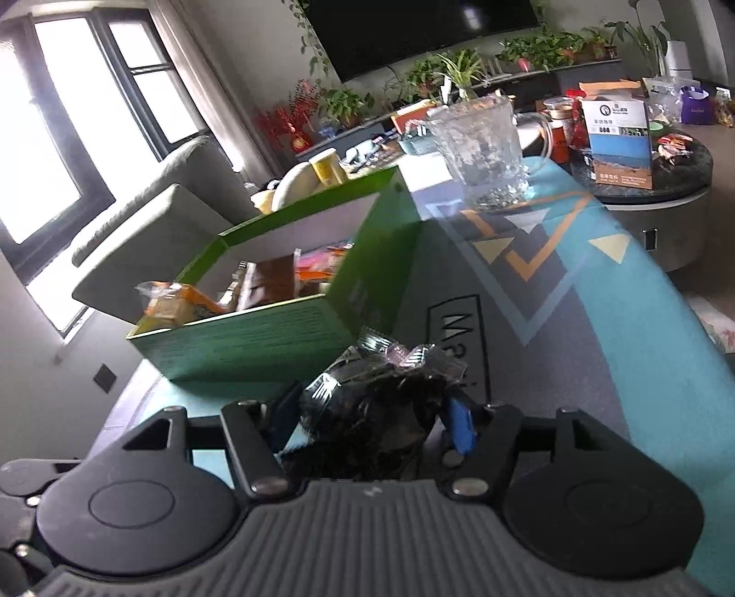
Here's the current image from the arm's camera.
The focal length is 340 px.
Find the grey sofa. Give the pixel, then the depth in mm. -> column 152, row 225, 575 mm
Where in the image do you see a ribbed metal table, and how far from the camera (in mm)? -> The camera can't see the ribbed metal table from here.
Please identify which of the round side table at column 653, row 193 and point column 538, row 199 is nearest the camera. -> That would be point column 538, row 199.
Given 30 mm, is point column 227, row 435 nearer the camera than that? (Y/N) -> N
